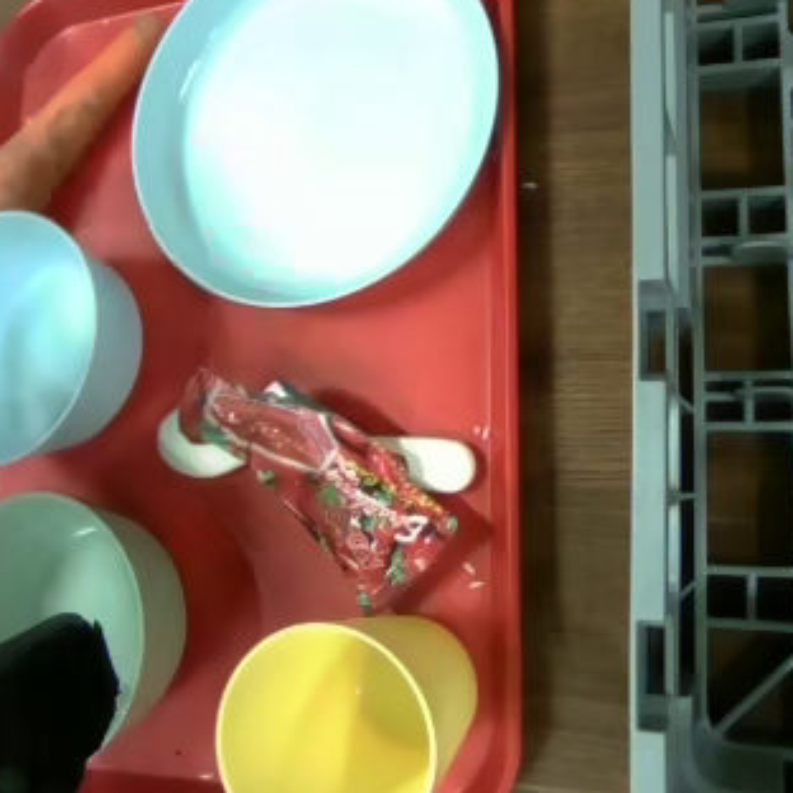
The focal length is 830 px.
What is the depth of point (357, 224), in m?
0.378
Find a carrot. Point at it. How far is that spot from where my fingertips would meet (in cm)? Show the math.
Where the fingertips would meet: at (488, 659), depth ≈ 9.5 cm
Carrot: at (54, 118), depth ≈ 41.2 cm
Forward = object depth - fingertip depth = 41.2 - 9.5 = 31.7 cm
Right of the fingertips ≈ -21.9 cm
Down from the fingertips ≈ -15.5 cm
Straight-line distance = sqrt(forward^2 + right^2 + down^2) = sqrt(31.7^2 + (-21.9)^2 + (-15.5)^2) = 41.5 cm
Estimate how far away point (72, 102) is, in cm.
41.3
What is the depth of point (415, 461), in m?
0.347
